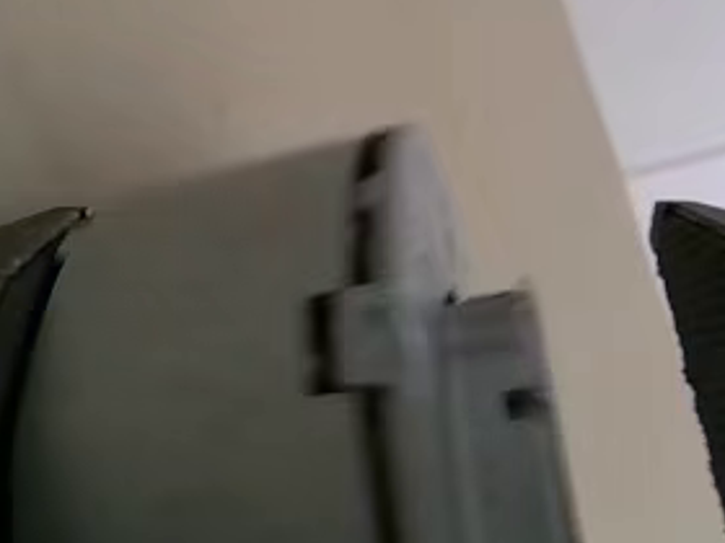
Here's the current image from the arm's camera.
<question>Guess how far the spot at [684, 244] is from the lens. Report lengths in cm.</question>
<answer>It's 10 centimeters away.</answer>
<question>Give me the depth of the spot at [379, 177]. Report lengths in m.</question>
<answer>It's roughly 0.09 meters from the lens.</answer>
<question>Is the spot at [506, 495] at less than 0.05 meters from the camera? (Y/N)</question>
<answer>N.</answer>
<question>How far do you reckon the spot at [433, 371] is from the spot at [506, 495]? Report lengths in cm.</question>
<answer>That's roughly 1 centimeter.</answer>
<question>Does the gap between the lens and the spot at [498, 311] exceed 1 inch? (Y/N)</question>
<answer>Y.</answer>
